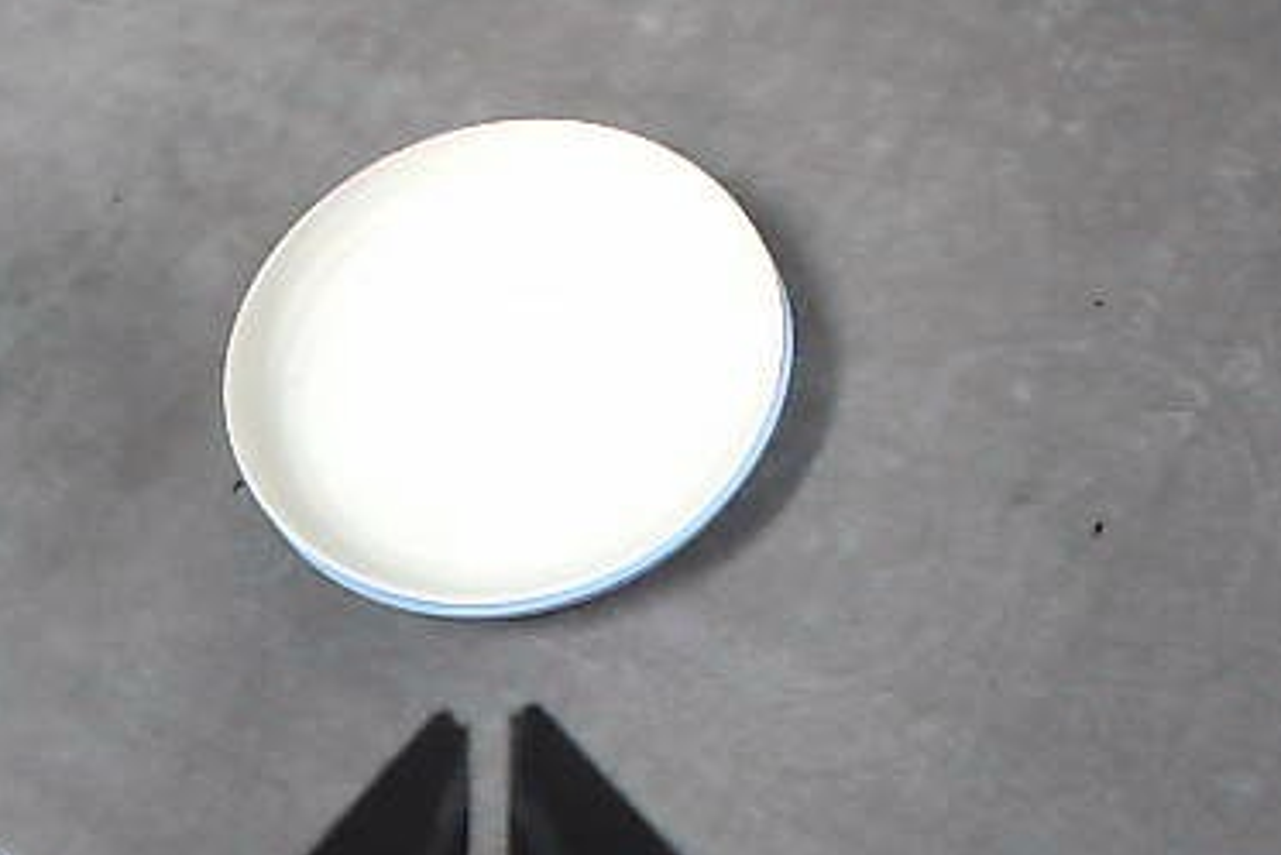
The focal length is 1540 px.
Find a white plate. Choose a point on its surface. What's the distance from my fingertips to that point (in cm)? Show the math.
Where the fingertips would meet: pixel (493, 762), depth ≈ 12.3 cm
White plate: pixel (509, 351), depth ≈ 55.9 cm
Ahead = object depth - fingertip depth = 55.9 - 12.3 = 43.6 cm
Right of the fingertips ≈ 1.0 cm
Down from the fingertips ≈ -4.4 cm
Straight-line distance = √(ahead² + right² + down²) = √(43.6² + 1.0² + (-4.4)²) = 43.8 cm
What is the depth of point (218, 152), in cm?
68.3
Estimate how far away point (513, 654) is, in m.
0.506
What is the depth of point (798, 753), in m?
0.460
